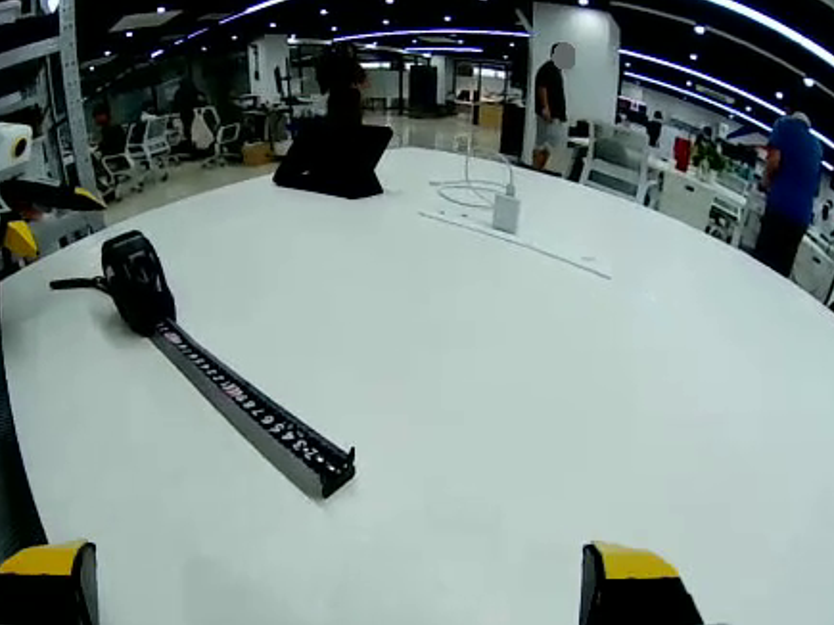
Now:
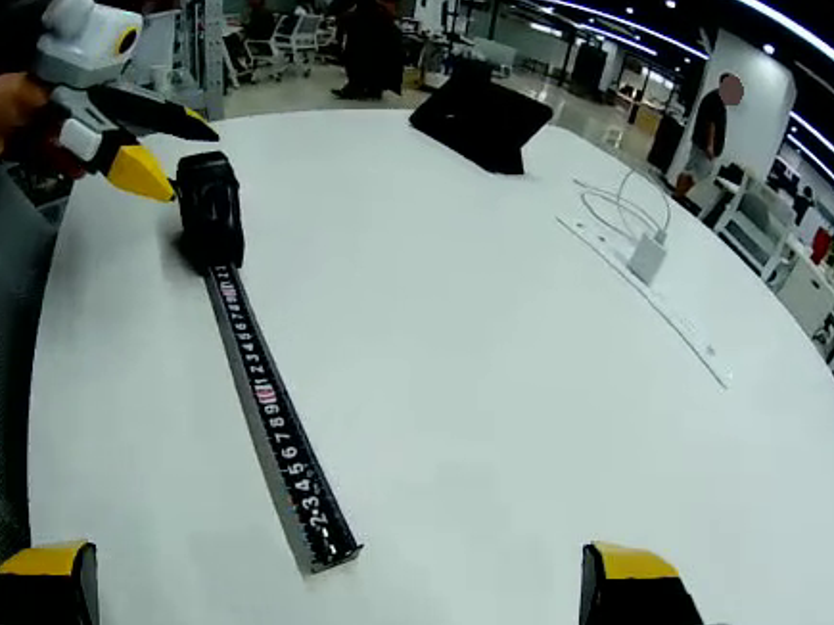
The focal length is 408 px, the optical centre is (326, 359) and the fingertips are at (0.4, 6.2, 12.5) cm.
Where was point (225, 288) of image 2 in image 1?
[170, 337]
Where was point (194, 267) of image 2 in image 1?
[136, 331]
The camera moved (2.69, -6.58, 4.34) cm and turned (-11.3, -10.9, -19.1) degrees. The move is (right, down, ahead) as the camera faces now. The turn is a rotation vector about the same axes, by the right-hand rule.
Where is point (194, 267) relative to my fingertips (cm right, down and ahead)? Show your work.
Match in image 1: (136, 331)
Lens distortion: small
With the camera's turn undone = (136, 331) rotated by (11.3, 10.9, 19.1) degrees = (248, 206)
Parallax in y = 206 - 267 = -61 px
Pixels from centre = 206 - 359 = -153 px
Depth = (focal length * move down - pixels from centre * move ahead) / parallax = (408 * (-6.58) - (-153) * 4.34) / (-61) = (-2684.64 - (-664.02)) / (-61) = -2020.62 / (-61) = 33.1 cm
Right of the camera ~ -11.4 cm
Down from the camera ~ -7.9 cm
Offset = (right, down, depth) - fingertips = (-11.4, -7.9, 33.1) - (0.4, 6.2, 12.5) = (-11.8, -14.1, 20.6) cm
Between the fingers? no
